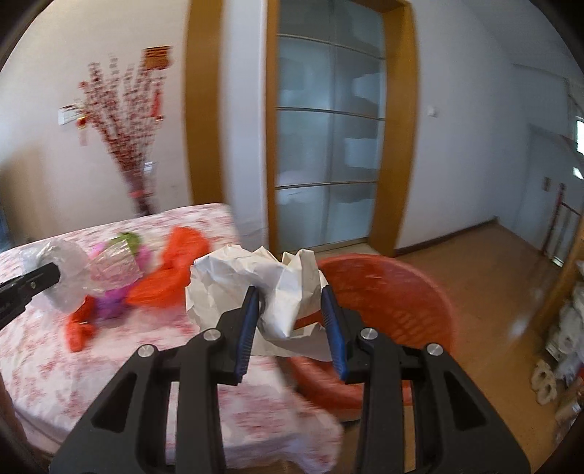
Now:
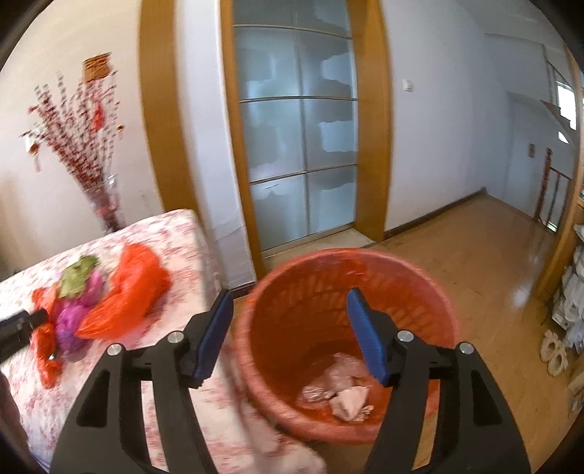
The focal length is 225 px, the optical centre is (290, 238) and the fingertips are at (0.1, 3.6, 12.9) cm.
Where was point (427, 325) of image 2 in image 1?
[433, 333]
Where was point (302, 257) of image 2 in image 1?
[331, 258]
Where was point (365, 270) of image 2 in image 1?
[383, 275]
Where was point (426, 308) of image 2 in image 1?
[433, 317]
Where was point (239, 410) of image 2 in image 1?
[282, 372]
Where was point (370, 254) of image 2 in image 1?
[389, 262]
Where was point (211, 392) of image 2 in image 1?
[257, 357]
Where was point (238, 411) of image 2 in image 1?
[281, 373]
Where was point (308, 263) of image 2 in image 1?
[336, 263]
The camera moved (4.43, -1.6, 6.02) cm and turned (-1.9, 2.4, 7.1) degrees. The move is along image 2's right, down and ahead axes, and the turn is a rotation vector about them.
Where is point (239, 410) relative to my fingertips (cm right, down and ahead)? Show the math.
In image 1: (282, 372)
Lens distortion: too large to triangulate
Depth: about 15.6 cm
Right of the camera: about -4.7 cm
Down from the camera: about 15.8 cm
Offset = (right, down, depth) - fingertips = (-4.7, 15.8, 15.6) - (0.1, 3.6, 12.9) = (-4.8, 12.2, 2.7) cm
If I closed now, would that point be between the fingertips? no
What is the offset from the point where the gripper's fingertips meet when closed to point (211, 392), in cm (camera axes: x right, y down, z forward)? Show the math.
In image 1: (257, 357)
Lens distortion: too large to triangulate
Depth: about 16.2 cm
Right of the camera: about -7.4 cm
Down from the camera: about 14.3 cm
Offset = (right, down, depth) - fingertips = (-7.4, 14.3, 16.2) - (0.1, 3.6, 12.9) = (-7.5, 10.7, 3.3) cm
If I closed now, would that point be between the fingertips? no
